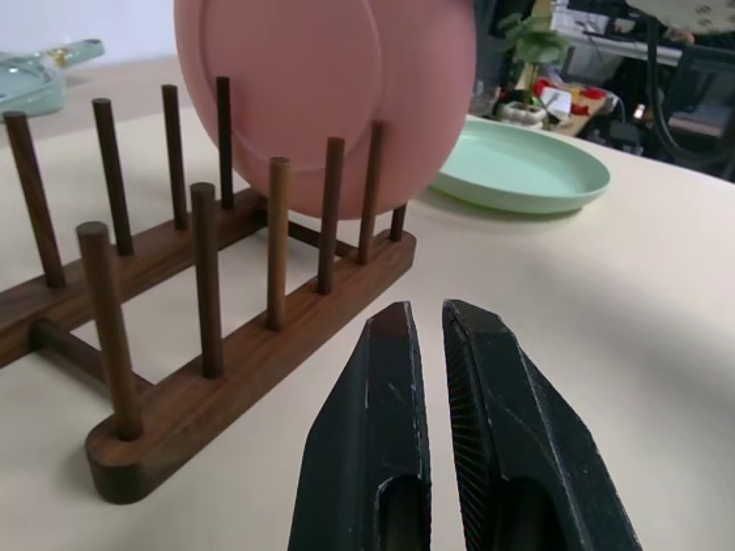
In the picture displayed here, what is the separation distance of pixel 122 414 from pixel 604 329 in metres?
0.247

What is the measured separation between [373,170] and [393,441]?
0.685 feet

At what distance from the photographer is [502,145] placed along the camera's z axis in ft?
1.781

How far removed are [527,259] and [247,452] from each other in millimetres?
231

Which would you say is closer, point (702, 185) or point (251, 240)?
point (251, 240)

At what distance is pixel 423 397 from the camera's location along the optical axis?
0.070 meters

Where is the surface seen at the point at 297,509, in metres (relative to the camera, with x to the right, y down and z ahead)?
(-0.008, 0.028, 0.061)

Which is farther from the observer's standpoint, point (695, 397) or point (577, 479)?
point (695, 397)

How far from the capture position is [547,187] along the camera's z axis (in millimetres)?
470

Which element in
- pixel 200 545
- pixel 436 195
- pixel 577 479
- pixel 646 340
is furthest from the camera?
pixel 436 195

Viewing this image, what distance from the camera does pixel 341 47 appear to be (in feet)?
0.800

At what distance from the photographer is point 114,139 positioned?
0.238 metres

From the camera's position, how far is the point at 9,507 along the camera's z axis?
16.7cm

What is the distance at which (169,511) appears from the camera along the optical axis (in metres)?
0.172

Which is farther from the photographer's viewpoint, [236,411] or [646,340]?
[646,340]

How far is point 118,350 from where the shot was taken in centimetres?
15.5

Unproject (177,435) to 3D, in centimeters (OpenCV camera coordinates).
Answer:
(-6.6, 5.5, 17.9)

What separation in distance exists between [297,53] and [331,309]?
0.130 m

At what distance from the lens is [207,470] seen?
0.613ft

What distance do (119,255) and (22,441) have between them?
0.347ft

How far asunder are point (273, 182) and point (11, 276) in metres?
0.169

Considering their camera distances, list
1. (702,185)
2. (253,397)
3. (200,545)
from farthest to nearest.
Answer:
(702,185) → (253,397) → (200,545)

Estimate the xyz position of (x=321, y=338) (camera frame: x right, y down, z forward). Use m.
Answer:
(-0.022, 0.030, 0.249)
